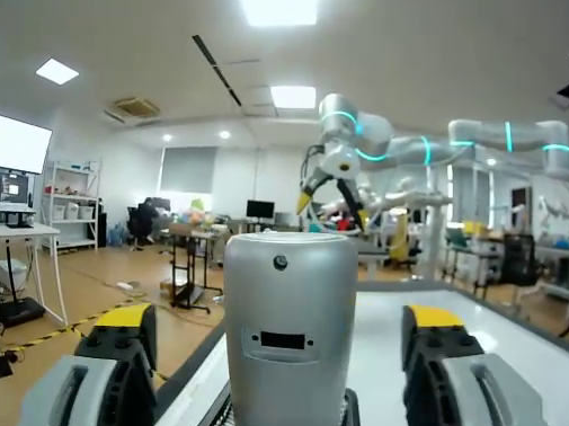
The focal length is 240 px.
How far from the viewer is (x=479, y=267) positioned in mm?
1624

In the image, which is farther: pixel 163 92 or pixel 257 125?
pixel 257 125

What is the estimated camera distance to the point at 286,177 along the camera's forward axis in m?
4.97

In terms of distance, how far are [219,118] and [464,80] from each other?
12.668ft

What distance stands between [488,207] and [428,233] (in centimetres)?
327.4

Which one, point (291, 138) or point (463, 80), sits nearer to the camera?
point (463, 80)

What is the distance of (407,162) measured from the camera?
2.191ft

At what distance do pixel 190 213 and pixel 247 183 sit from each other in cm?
293.3

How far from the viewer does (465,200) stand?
401.6 centimetres

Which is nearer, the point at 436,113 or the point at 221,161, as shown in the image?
the point at 436,113

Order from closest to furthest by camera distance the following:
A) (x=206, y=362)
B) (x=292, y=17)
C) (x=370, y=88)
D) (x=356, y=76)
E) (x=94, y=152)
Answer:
(x=206, y=362) → (x=292, y=17) → (x=356, y=76) → (x=370, y=88) → (x=94, y=152)

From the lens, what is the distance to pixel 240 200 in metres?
4.97

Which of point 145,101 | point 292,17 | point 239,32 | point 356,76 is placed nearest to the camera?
point 292,17

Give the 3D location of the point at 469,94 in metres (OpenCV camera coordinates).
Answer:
(2.426, -1.526, 2.126)

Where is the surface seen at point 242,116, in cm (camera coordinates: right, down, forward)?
(-72.2, -166.8, 386.3)

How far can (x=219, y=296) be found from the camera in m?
2.47

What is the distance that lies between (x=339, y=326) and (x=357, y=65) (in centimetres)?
284.0

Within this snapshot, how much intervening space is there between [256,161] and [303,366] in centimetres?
508.4

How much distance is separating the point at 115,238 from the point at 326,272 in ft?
17.91

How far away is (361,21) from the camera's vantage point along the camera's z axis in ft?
4.97

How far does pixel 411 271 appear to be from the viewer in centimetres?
378.7

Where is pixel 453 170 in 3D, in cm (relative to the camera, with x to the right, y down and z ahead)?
(382.5, -92.2, 436.1)

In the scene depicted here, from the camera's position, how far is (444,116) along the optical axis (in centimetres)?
293.8
